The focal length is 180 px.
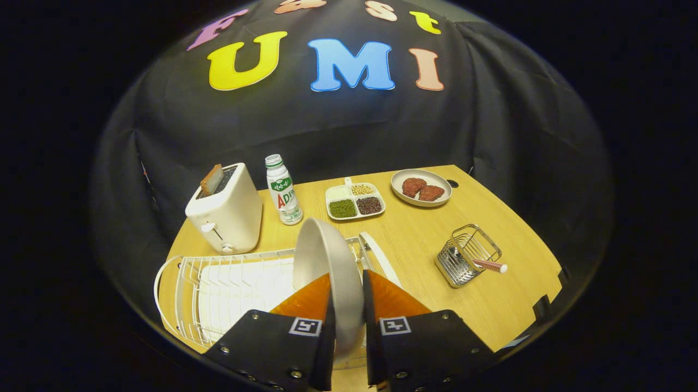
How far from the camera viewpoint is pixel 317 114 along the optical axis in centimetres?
58.3

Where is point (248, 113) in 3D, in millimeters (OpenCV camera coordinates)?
(-383, -376, 483)

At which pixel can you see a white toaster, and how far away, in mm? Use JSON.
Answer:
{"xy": [226, 215], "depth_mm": 270}

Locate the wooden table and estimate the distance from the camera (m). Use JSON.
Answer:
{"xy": [414, 245], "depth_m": 0.357}

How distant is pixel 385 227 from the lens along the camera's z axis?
1.349 feet

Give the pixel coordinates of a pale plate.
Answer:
[322, 256]

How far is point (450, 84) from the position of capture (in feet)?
2.06

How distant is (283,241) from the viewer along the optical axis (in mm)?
377

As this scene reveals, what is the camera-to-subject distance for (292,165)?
66.9cm

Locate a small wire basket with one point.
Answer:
(468,256)

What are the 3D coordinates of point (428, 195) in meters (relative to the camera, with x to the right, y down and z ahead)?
(0.217, -0.026, 0.483)

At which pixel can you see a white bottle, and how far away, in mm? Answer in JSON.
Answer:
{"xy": [284, 191], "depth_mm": 357}

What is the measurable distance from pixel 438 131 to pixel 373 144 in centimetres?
37.4

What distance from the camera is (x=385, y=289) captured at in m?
0.11

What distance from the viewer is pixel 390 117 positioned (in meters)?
0.68

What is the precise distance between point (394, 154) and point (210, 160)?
80.7 centimetres

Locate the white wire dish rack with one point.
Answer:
(218,294)

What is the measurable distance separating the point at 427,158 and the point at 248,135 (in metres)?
0.84

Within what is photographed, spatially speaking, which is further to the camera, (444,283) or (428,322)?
(444,283)

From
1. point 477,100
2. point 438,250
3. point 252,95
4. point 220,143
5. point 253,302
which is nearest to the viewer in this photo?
point 253,302

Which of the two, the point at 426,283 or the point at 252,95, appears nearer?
the point at 426,283

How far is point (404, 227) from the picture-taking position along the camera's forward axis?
408 millimetres

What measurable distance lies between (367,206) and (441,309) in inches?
12.92
